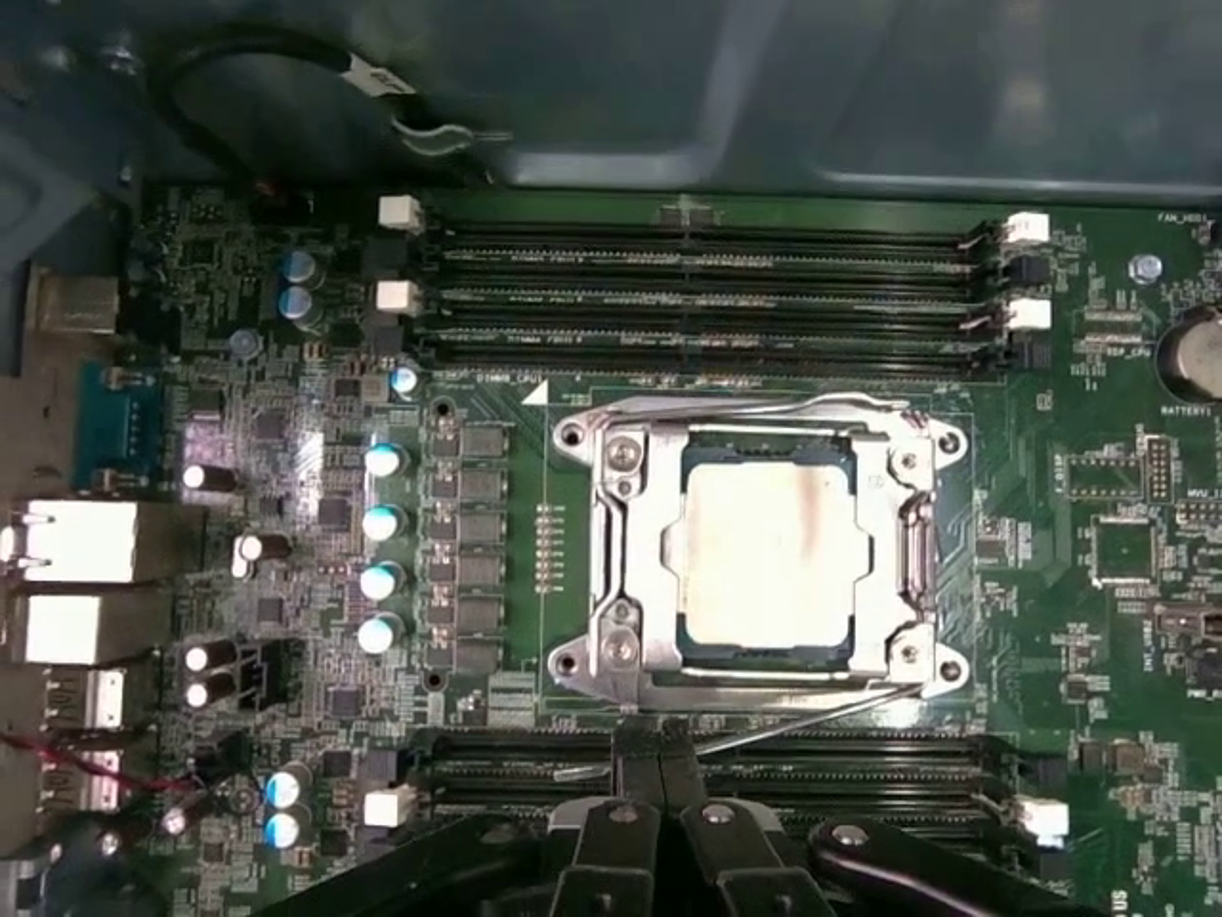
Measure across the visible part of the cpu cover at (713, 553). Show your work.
Real size: about 8.4 cm
Endpoints: (590, 553), (936, 553)
Apparent size = 936 - 590 = 346 px
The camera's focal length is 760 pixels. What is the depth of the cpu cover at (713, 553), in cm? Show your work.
Depth = focal length * real size / apparent size = 760 * 8.4 / 346 = 18.5 cm
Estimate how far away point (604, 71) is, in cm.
14.8
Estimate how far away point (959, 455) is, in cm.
18.8
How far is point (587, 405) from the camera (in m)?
0.19
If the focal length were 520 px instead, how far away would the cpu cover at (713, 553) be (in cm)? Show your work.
Depth = focal length * real size / apparent size = 520 * 8.4 / 346 = 12.6 cm
